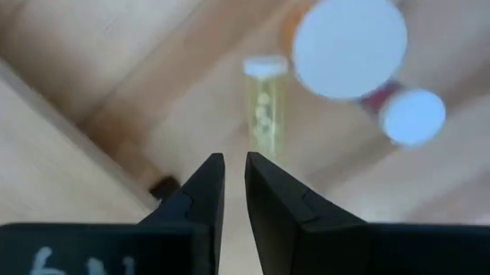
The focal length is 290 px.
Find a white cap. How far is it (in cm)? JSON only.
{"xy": [413, 111], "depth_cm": 13.0}
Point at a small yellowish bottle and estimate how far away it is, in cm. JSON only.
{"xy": [264, 66], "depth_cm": 19.4}
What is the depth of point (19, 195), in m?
0.197
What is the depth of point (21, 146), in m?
0.183
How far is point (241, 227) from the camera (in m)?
0.244
